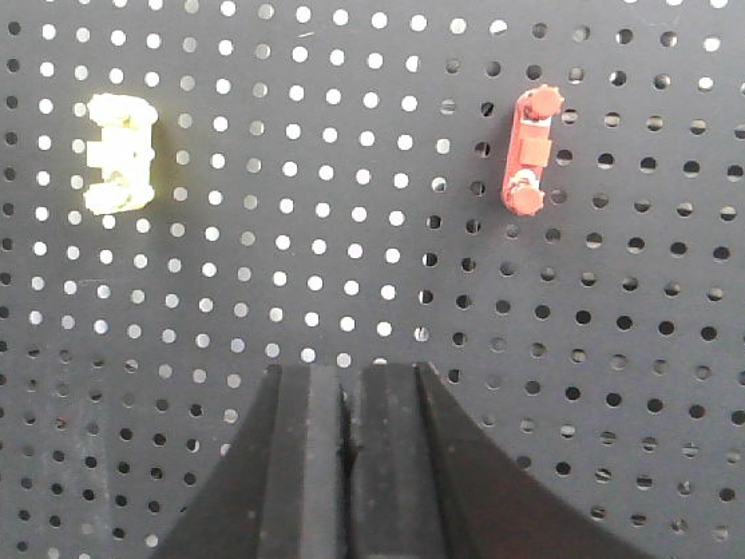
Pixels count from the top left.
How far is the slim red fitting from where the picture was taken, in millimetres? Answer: The camera is 254 mm from the slim red fitting.
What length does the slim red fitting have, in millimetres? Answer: around 49 mm
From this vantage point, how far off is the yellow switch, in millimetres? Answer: Roughly 274 mm from the viewpoint.
